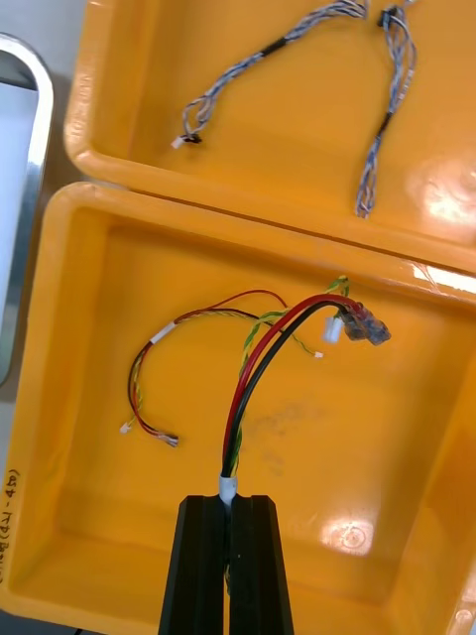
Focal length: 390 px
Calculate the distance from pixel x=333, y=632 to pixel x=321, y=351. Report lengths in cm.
22.9 cm
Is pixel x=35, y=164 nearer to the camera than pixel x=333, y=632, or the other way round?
Pixel x=35, y=164
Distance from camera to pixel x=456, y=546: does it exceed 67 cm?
No
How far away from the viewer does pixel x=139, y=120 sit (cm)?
28.7 cm
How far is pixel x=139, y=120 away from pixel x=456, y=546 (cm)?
39.2 cm
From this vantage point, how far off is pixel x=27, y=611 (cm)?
27.8 cm
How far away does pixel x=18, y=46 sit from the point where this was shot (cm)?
25.3 cm
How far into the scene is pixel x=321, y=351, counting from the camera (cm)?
31.2 cm
